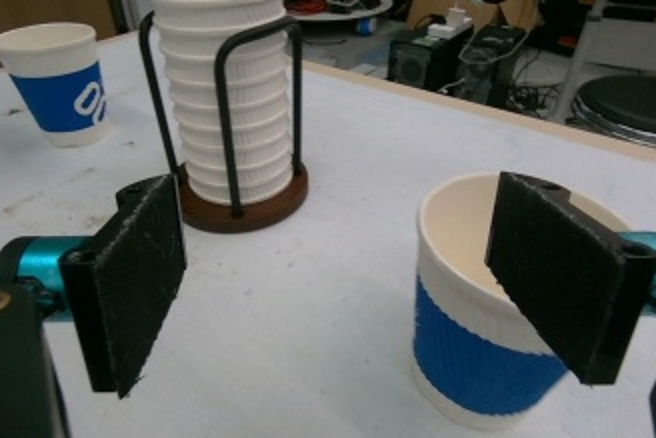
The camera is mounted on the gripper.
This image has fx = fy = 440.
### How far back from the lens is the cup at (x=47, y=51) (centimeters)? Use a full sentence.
The estimated depth of the cup at (x=47, y=51) from the camera is 33.5 cm.

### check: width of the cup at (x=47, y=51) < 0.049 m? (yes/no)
no

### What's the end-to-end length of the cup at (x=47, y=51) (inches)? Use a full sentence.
The true length of the cup at (x=47, y=51), not its pixel size, is 4.3 in.

